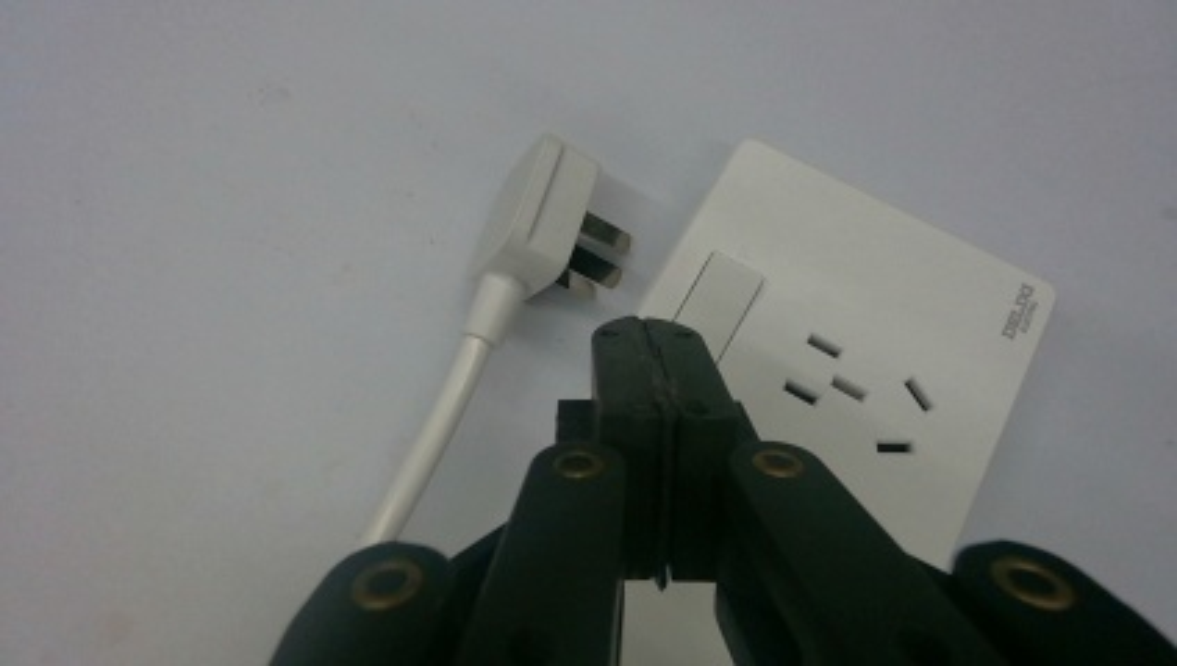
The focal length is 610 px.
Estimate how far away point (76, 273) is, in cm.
18.0
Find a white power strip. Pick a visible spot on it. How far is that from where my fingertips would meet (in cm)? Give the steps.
Where the fingertips would meet: pixel (635, 367), depth ≈ 11.2 cm
White power strip: pixel (867, 326), depth ≈ 14.0 cm
Forward = object depth − fingertip depth = 14.0 − 11.2 = 2.8 cm
Right of the fingertips ≈ 5.6 cm
Down from the fingertips ≈ -0.8 cm
Straight-line distance = √(forward² + right² + down²) = √(2.8² + 5.6² + (-0.8)²) = 6.3 cm
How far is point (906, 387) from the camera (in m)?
0.136
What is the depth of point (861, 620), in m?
0.049
